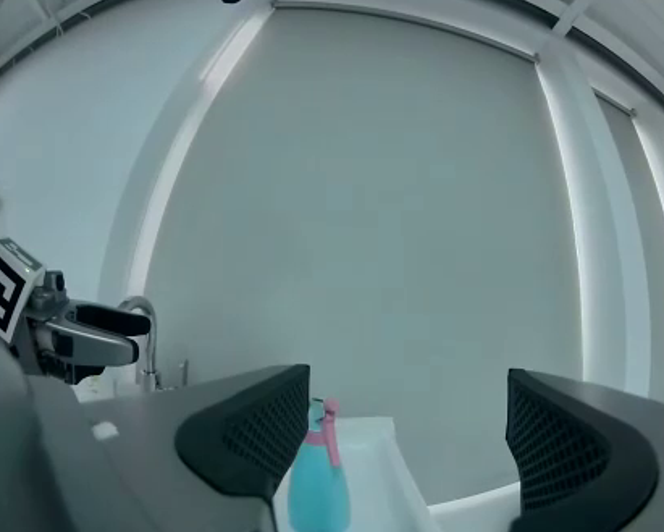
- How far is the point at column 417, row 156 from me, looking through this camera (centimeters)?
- 72.4 centimeters.
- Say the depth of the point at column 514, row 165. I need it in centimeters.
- 69.0 centimeters.
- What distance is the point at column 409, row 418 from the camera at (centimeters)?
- 58.7 centimeters.
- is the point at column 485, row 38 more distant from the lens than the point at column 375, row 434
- Yep.
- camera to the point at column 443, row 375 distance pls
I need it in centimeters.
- 60.0 centimeters.
